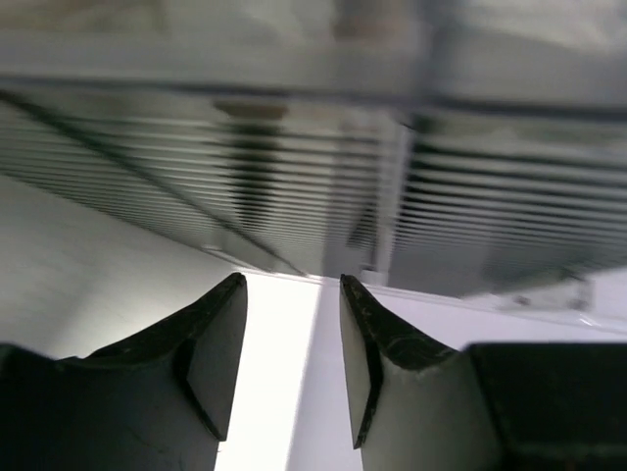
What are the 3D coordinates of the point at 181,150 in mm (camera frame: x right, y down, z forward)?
(-22, -15, 67)

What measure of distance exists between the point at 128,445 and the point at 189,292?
6.59 inches

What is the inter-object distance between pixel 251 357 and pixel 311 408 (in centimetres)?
38.3

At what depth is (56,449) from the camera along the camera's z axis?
0.041m

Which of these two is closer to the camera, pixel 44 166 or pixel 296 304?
pixel 44 166

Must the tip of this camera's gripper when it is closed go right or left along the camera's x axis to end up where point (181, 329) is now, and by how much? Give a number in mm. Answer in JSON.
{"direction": "left", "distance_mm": 24}

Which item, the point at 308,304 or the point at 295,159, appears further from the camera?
the point at 308,304

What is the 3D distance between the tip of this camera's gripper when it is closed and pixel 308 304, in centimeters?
44.9

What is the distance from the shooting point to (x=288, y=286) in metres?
0.454

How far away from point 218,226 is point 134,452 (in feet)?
0.266

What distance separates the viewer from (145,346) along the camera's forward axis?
0.250 feet

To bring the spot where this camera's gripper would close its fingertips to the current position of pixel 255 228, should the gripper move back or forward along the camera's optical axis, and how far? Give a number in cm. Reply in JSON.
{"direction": "back", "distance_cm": 2.4}

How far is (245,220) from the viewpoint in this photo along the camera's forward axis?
11.5 centimetres

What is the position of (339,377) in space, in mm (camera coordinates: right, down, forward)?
(60, 249, 693)

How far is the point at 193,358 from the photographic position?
0.253 ft

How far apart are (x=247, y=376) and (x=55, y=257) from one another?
0.250 metres

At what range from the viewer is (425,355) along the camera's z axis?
70mm

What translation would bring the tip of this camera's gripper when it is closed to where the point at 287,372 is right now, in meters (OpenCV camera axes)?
(-0.019, 0.158, 0.356)

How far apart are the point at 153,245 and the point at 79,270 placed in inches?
1.73

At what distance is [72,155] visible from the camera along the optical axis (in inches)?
3.05

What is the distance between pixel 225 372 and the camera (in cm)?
10.7

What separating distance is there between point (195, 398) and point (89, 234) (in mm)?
90

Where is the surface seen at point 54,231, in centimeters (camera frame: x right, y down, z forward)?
(-8.2, -0.3, 12.5)

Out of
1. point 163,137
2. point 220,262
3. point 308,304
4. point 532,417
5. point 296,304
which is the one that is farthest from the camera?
point 308,304

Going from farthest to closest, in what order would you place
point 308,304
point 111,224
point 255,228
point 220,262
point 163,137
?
1. point 308,304
2. point 220,262
3. point 111,224
4. point 255,228
5. point 163,137

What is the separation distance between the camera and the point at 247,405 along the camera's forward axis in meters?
0.355
